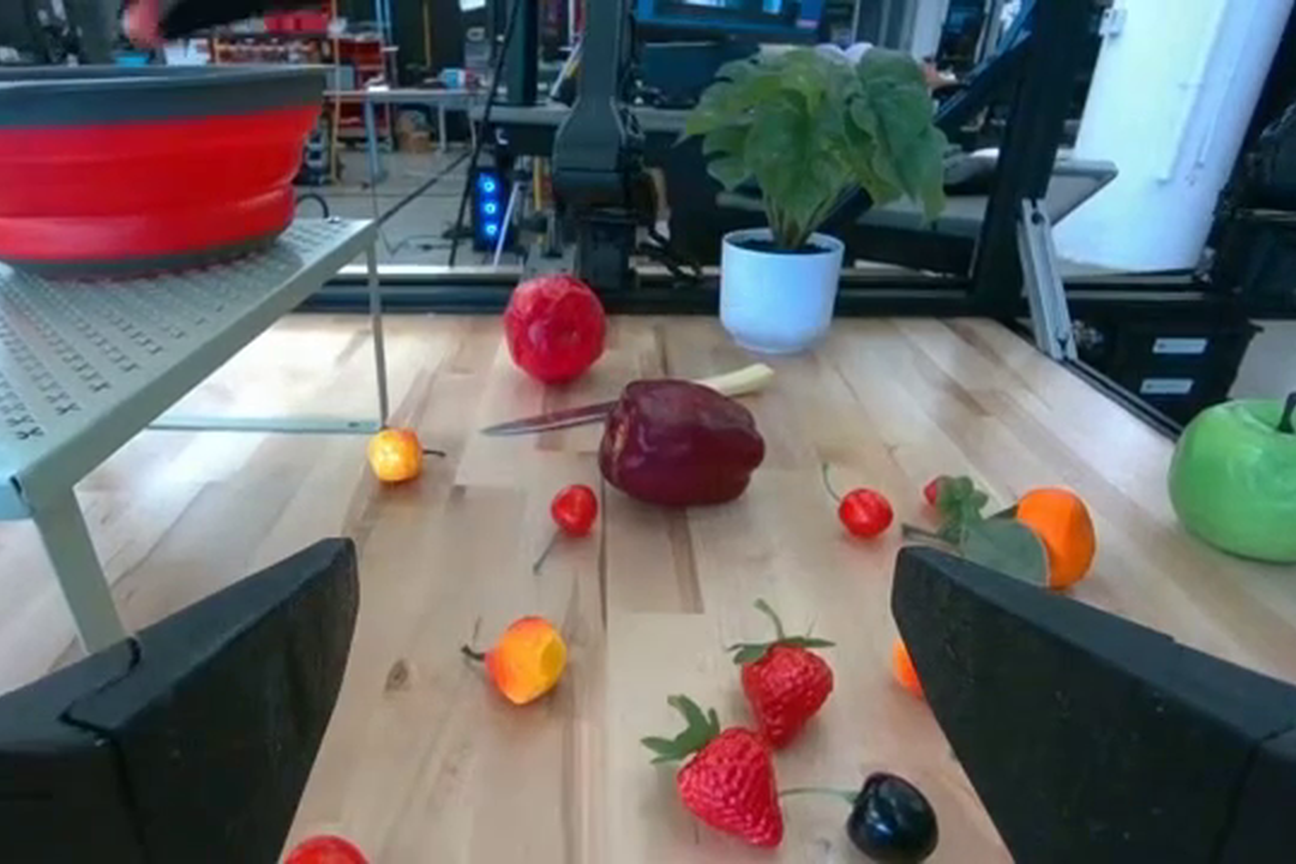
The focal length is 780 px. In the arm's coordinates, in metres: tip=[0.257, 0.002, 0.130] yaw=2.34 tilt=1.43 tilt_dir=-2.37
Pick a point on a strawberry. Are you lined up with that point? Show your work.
Strawberry: at (726, 781)
Spot straight below the gripper: below the picture
Offset right in the picture ≈ 0.039 m
Offset up in the picture ≈ 0.073 m
Picture right, in the arm's axes = (cos(yaw), sin(yaw)) = (cos(2.34), sin(2.34)) = (-0.696, 0.718)
Picture up, in the arm's axes = (-sin(yaw), cos(yaw)) = (-0.718, -0.696)
Move = offset right * picture right + offset up * picture up = 0.039 * (-0.696, 0.718) + 0.073 * (-0.718, -0.696) = (-0.080, -0.023) m
New position = tip + move = (0.257, 0.002) + (-0.080, -0.023) = (0.177, -0.021) m
Length of the move = sqrt((-0.080)^2 + (-0.023)^2) = 0.083 m
Lined up (within 0.02 m)? 0.083 >= 0.02, so no
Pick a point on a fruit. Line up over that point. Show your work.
Fruit: at (1249, 454)
Spot straight below the gripper: below the picture
Offset right in the picture ≈ 0.321 m
Offset up in the picture ≈ 0.236 m
Picture right, in the arm's axes = (cos(yaw), sin(yaw)) = (cos(2.34), sin(2.34)) = (-0.696, 0.718)
Picture up, in the arm's axes = (-sin(yaw), cos(yaw)) = (-0.718, -0.696)
Move = offset right * picture right + offset up * picture up = 0.321 * (-0.696, 0.718) + 0.236 * (-0.718, -0.696) = (-0.393, 0.066) m
New position = tip + move = (0.257, 0.002) + (-0.393, 0.066) = (-0.136, 0.068) m
Length of the move = sqrt((-0.393)^2 + 0.066^2) = 0.399 m
Lined up before moving (within 0.02 m)? 0.399 >= 0.02, so no
